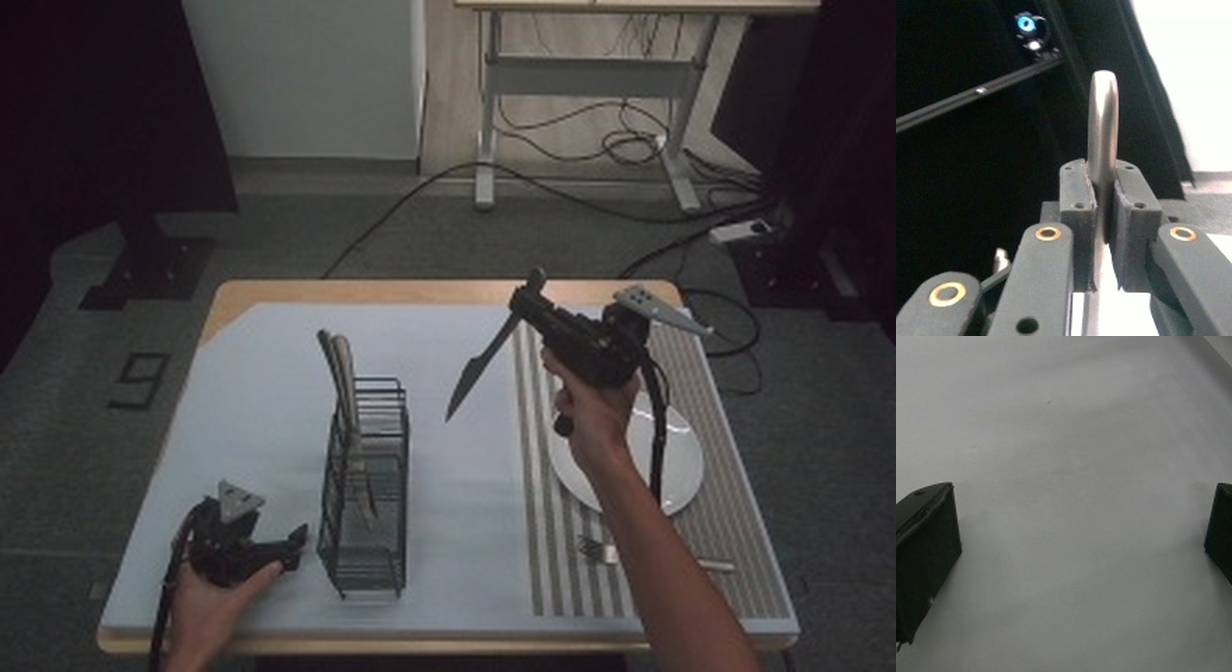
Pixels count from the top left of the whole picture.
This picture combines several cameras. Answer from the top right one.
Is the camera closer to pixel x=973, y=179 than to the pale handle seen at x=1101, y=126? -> No.
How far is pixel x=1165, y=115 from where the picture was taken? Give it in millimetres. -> 1852 millimetres.
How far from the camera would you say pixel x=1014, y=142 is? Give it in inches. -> 55.8 inches.
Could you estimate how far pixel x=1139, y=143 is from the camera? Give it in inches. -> 59.5 inches.
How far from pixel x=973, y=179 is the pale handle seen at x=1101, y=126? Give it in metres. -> 1.249 metres.
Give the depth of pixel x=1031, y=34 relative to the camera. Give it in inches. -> 56.0 inches.
